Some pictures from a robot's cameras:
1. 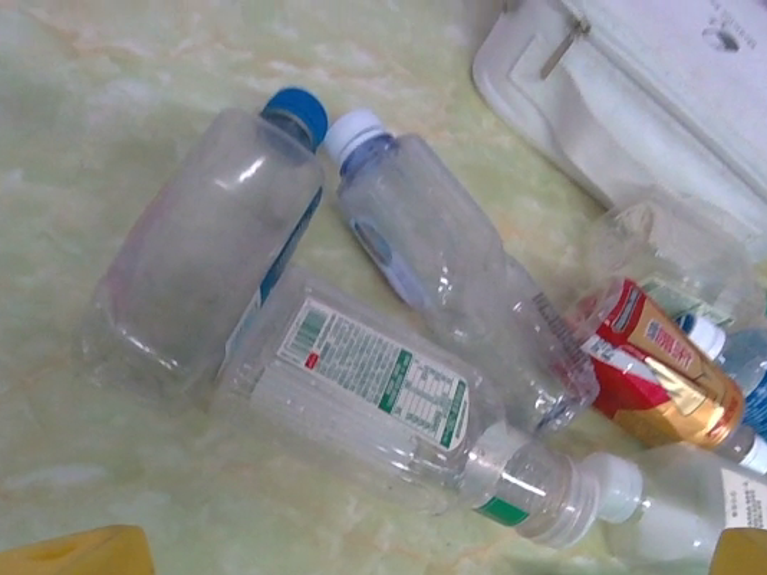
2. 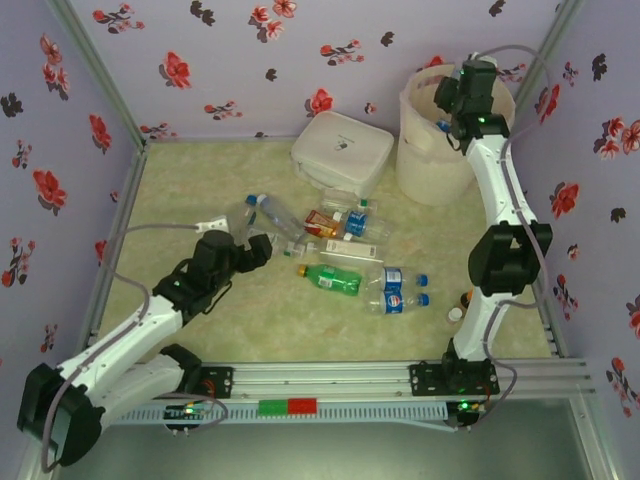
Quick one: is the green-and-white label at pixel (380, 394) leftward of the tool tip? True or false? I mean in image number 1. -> true
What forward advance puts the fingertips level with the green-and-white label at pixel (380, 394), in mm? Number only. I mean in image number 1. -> 97
